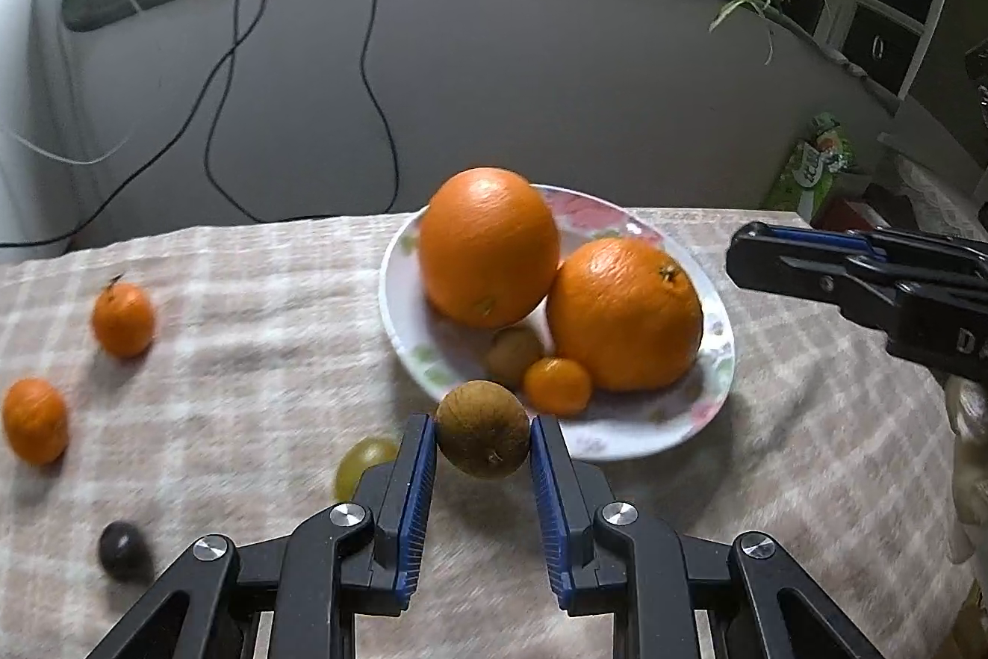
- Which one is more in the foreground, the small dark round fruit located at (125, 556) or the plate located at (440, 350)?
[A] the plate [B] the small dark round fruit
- B
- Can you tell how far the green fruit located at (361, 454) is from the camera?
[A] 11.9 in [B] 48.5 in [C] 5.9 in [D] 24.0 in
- C
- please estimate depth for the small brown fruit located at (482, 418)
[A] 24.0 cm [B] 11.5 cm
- B
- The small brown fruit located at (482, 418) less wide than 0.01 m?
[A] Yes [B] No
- B
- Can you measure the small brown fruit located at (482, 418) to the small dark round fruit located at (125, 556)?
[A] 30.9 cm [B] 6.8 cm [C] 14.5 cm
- C
